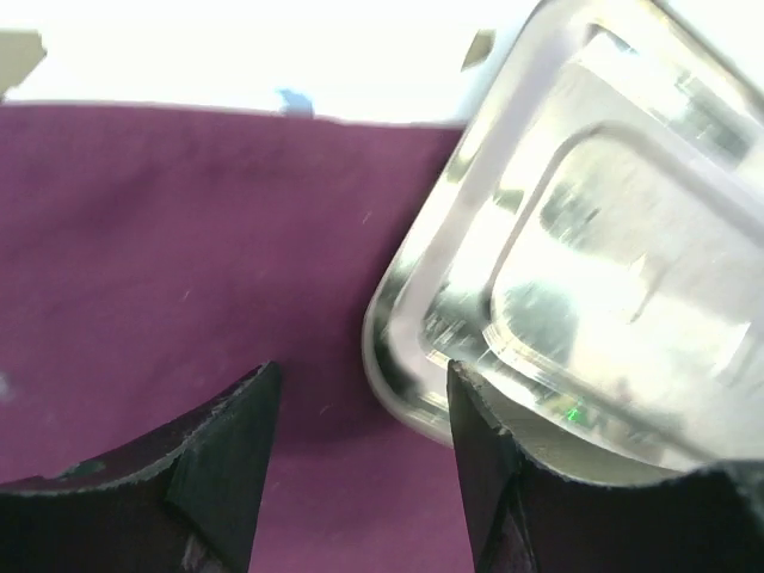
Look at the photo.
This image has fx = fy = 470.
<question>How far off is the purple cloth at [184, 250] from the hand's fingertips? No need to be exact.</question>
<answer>7 cm</answer>
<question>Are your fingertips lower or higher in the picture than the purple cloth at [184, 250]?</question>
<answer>lower</answer>
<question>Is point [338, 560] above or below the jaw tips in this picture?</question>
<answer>below</answer>
